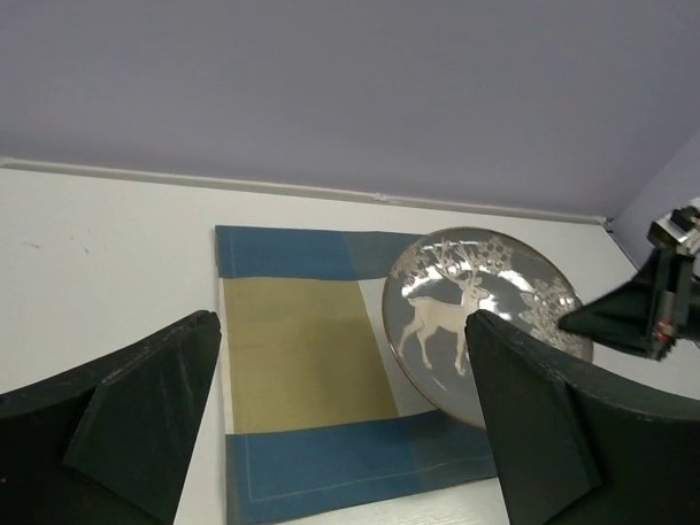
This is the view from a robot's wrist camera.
Q: Point to a plate. If something is missing from the image, reply "NOT_FOUND".
A: (x=439, y=318)
Q: At which pixel can you see the placemat, and how far away, in cm? If something is missing from the image, reply "NOT_FOUND".
A: (x=301, y=377), 48.7 centimetres
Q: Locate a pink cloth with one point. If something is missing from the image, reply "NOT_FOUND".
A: NOT_FOUND
Q: depth check: the surface at (x=195, y=409) vs the surface at (x=543, y=131), which is farther
A: I think the surface at (x=543, y=131).
Q: So how far away from us is the surface at (x=693, y=245) in this picture? Use cm.
A: Maybe 43.2 centimetres.
